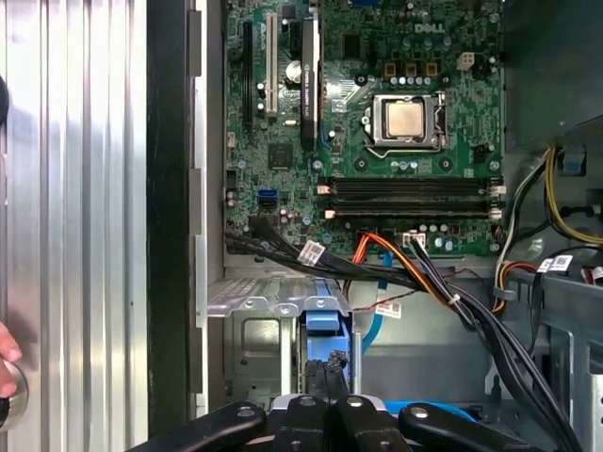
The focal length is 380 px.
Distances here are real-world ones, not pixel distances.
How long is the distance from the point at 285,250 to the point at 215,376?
12.3 cm

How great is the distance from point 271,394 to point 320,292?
0.171 m

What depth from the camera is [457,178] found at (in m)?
0.322

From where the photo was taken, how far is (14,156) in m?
0.347

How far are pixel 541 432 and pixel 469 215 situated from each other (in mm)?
176

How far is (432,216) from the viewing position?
323 mm

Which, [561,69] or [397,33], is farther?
[397,33]

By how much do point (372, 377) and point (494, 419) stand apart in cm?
11.4

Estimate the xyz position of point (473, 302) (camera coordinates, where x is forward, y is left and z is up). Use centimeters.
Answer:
(27.4, -12.8, -5.3)

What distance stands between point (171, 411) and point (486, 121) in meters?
0.329

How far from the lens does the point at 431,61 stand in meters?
0.327

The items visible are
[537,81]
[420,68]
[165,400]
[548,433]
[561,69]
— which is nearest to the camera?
[165,400]

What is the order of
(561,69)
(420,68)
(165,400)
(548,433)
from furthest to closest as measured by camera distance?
(420,68)
(561,69)
(548,433)
(165,400)

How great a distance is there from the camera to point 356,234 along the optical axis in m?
0.322

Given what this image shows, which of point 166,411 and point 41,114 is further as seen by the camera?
point 41,114

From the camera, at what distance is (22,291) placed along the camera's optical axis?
1.141 feet

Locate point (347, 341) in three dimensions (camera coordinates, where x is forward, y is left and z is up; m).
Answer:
(0.191, -0.024, -0.056)

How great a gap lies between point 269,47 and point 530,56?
215 mm

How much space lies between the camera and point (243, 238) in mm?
291

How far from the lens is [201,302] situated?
17.9 cm

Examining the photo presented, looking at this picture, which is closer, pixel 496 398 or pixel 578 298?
pixel 578 298

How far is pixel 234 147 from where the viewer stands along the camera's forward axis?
325 millimetres

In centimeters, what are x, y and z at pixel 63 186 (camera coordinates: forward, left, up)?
(34.8, 22.2, 4.2)
